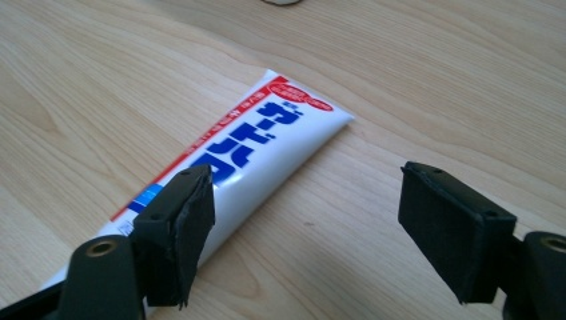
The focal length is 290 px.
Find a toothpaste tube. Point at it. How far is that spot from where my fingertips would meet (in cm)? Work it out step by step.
Where the fingertips would meet: at (305, 176), depth ≈ 11.2 cm
Toothpaste tube: at (282, 123), depth ≈ 14.8 cm
Forward = object depth - fingertip depth = 14.8 - 11.2 = 3.6 cm
Right of the fingertips ≈ -0.9 cm
Down from the fingertips ≈ -2.5 cm
Distance = sqrt(forward^2 + right^2 + down^2) = sqrt(3.6^2 + (-0.9)^2 + (-2.5)^2) = 4.5 cm
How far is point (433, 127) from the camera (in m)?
0.17
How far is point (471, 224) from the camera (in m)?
0.07
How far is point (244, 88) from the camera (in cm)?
18.8
